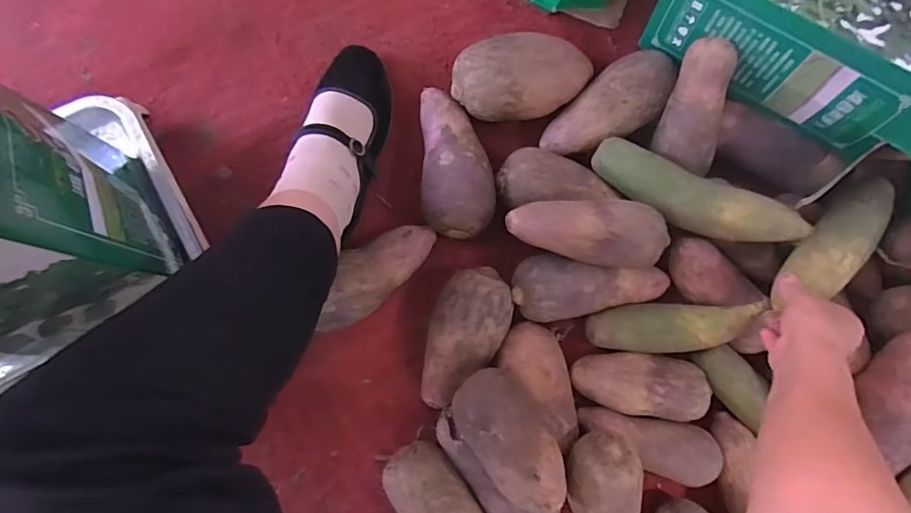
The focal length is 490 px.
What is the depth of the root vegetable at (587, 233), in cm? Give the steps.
Opposite edges: (505, 225), (670, 237)
True size ≈ 17.0 cm
Size in the image = √((670 - 505)² + (237 - 225)²) = 165 px
Depth = focal length × true size / size in the image = 490 × 17.0 / 165 = 50.5 cm
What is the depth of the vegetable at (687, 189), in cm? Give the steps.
Opposite edges: (593, 155), (804, 238)
True size ≈ 25.7 cm
Size in the image = √((804 - 593)² + (238 - 155)²) = 227 px
Depth = focal length × true size / size in the image = 490 × 25.7 / 227 = 55.5 cm
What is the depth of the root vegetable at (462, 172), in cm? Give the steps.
Opposite edges: (445, 92), (447, 237)
True size ≈ 16.5 cm
Size in the image = √((447 - 445)² + (237 - 92)²) = 145 px
Depth = focal length × true size / size in the image = 490 × 16.5 / 145 = 55.8 cm
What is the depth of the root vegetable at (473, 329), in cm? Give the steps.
Opposite edges: (494, 269), (427, 404)
True size ≈ 16.8 cm
Size in the image = √((494 - 427)² + (404 - 269)²) = 151 px
Depth = focal length × true size / size in the image = 490 × 16.8 / 151 = 54.5 cm
